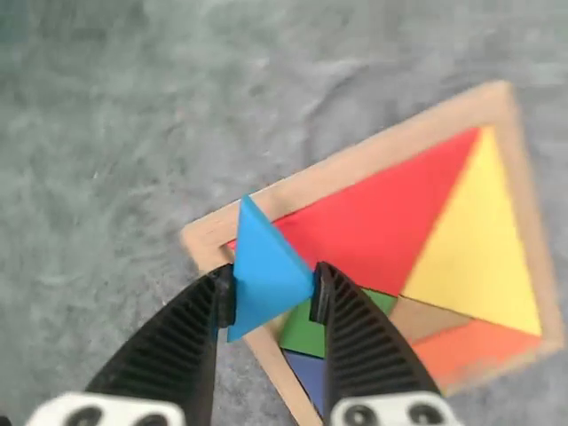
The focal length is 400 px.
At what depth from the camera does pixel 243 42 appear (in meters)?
0.14

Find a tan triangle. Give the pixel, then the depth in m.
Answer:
(429, 319), 0.182 m

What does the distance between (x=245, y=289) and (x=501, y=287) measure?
0.13 m

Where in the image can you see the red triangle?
[382, 213]

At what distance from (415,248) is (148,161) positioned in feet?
0.36

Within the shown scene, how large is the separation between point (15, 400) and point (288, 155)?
0.16 meters

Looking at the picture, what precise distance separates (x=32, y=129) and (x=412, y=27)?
13.4cm

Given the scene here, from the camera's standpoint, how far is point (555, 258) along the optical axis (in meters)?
0.18

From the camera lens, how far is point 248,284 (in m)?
0.12

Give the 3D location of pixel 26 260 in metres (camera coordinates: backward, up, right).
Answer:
(-0.152, -0.019, -0.095)

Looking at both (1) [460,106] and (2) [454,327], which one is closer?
(1) [460,106]

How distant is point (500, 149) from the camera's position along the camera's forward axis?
15.9 centimetres

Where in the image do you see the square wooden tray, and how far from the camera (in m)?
[364, 159], 0.150 m

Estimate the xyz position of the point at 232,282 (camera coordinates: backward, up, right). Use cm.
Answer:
(-11.9, -2.2, -1.4)

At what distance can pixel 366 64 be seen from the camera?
14.4 cm

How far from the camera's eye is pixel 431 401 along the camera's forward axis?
0.252 feet

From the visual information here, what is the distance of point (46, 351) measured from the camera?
16.5 cm

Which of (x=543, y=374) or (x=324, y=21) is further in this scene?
(x=543, y=374)

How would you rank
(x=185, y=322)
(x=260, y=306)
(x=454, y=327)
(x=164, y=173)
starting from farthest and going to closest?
(x=454, y=327), (x=164, y=173), (x=260, y=306), (x=185, y=322)

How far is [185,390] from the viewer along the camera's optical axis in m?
0.08

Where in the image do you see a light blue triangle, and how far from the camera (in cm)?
(264, 266), 12.1 cm
